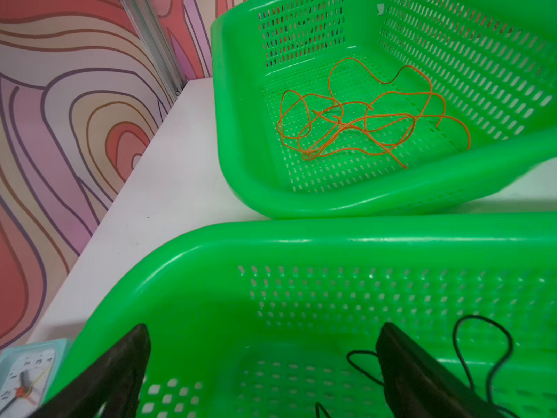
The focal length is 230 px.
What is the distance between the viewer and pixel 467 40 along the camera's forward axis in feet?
0.768

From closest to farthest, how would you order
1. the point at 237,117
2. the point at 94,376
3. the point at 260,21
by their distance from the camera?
the point at 94,376, the point at 237,117, the point at 260,21

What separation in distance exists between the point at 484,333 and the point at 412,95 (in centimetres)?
25.3

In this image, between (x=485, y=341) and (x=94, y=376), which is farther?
(x=485, y=341)

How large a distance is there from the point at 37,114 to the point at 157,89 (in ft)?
0.744

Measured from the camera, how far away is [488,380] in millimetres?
144

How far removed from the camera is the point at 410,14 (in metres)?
0.292

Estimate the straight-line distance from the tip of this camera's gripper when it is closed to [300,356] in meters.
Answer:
0.083

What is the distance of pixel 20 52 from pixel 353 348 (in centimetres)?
43.5

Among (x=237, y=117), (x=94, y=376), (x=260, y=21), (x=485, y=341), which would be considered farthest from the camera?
(x=260, y=21)

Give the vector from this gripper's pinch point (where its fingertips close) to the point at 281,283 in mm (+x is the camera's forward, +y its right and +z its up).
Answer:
(33, 8, 12)

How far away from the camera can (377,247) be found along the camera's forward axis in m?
0.106

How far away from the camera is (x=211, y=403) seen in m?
0.150

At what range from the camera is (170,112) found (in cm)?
40.4

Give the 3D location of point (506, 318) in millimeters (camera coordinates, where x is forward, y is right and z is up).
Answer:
(128, 116, -52)

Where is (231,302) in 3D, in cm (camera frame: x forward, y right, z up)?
(14.1, -2.9, -5.3)

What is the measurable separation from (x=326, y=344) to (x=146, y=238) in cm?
20.8

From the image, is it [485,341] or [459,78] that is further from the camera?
[459,78]

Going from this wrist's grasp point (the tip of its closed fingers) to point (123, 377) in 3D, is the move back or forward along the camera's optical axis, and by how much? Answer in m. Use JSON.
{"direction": "back", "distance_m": 0.017}

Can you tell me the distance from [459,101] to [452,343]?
22.0 cm

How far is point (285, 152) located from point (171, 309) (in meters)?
0.206

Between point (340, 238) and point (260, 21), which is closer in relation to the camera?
point (340, 238)

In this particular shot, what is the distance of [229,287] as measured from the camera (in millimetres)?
132

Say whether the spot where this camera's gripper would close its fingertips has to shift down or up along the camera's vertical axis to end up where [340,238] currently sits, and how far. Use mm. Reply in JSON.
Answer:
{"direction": "up", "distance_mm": 37}

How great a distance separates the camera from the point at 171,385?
0.128 metres

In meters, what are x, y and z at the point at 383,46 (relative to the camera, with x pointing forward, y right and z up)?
(0.347, 0.152, 0.222)

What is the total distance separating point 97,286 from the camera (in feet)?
0.743
